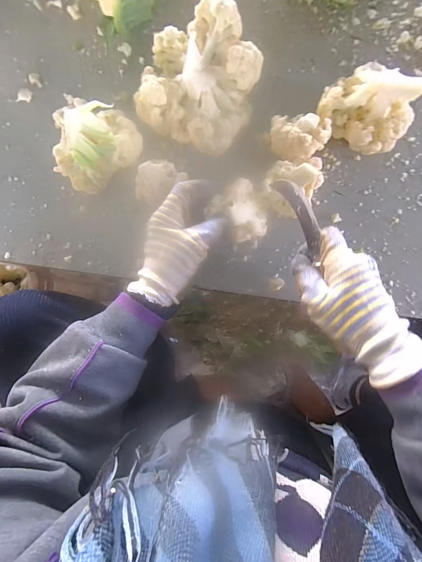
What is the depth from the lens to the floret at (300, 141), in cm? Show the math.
Opposite edges: (268, 136), (331, 136)
True span parallel to the image plane ≈ 7.1 cm
Apparent span = 331 - 268 = 63 px
Focal length ≈ 290 px
Depth = focal length · true span / apparent span = 290 · 7.1 / 63 = 32.7 cm
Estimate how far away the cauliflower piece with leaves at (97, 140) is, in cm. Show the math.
Opposite edges: (96, 100), (96, 194)
True span parallel to the image plane ≈ 11.0 cm
Apparent span = 194 - 100 = 94 px
Depth = focal length · true span / apparent span = 290 · 11.0 / 94 = 33.9 cm
